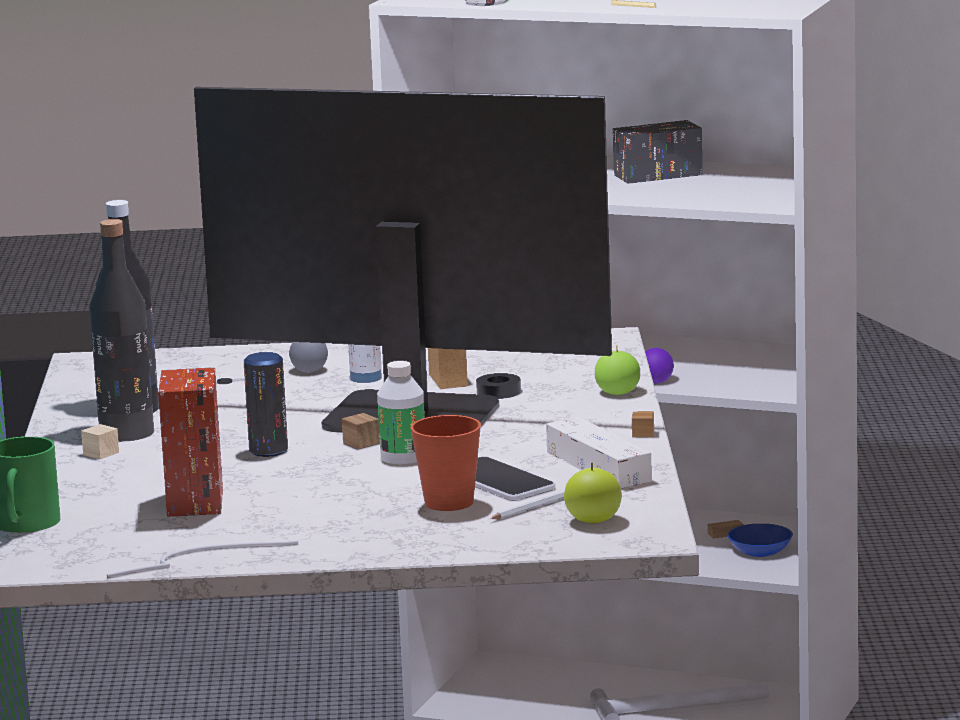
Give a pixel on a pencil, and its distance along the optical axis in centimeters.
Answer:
(528, 506), 408.0 centimeters

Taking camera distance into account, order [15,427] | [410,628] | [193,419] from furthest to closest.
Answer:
[15,427], [410,628], [193,419]

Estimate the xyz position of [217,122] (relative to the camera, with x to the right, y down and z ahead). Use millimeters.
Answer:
(-360, -326, 4422)

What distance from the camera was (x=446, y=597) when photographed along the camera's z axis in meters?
5.542

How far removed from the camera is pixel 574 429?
426.3cm

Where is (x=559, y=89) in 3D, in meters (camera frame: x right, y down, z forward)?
(0.132, -0.448, 5.341)

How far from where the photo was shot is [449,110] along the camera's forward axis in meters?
4.324

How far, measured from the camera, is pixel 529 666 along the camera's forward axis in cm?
562.1

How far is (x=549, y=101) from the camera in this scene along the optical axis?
428.1 cm

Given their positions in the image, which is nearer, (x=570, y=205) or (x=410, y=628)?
(x=570, y=205)

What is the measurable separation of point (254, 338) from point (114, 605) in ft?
5.377

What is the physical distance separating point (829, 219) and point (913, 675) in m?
0.929

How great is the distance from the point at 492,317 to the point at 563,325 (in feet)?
0.328

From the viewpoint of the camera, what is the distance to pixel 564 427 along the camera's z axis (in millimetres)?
4273

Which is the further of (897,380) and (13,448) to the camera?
(897,380)

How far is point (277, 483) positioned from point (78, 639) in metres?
1.740

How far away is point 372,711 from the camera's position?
5495 mm

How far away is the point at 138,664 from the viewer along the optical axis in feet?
18.828
